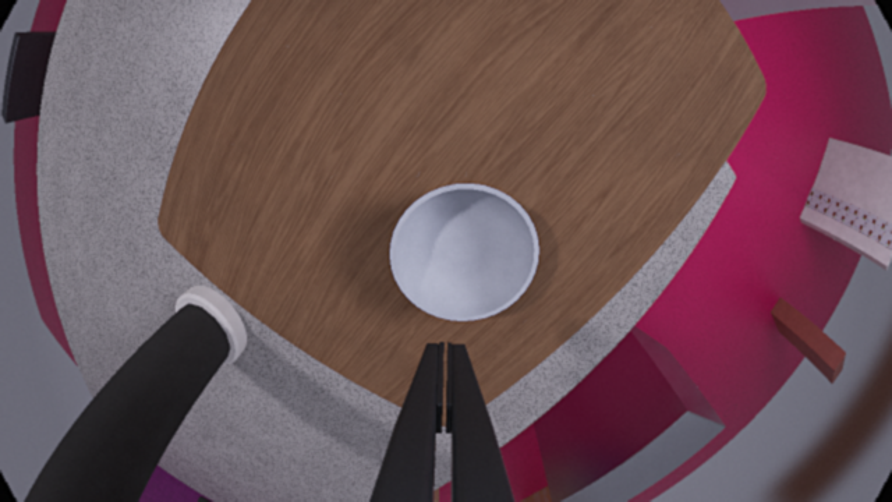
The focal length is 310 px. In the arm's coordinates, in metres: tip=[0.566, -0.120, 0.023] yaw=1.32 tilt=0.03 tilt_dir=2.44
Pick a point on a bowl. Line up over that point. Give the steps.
Bowl: at (464, 251)
Spot straight below the gripper: (445, 248)
Error right in the picture ≈ 0.014 m
Error up in the picture ≈ -0.003 m
Picture right, in the arm's axes = (cos(yaw), sin(yaw)) = (cos(1.32), sin(1.32)) = (0.248, 0.969)
Picture up, in the arm's axes = (-sin(yaw), cos(yaw)) = (-0.969, 0.248)
Move = error right × picture right + error up × picture up = 0.014 × (0.248, 0.969) + (-0.003) × (-0.969, 0.248) = (0.006, 0.013) m
New position = tip + move = (0.566, -0.120) + (0.006, 0.013) = (0.572, -0.107) m
Distance to move = √(0.006² + 0.013²) = 0.014 m
Lined up to begin with (within 0.02 m)? 0.014 < 0.02, so yes
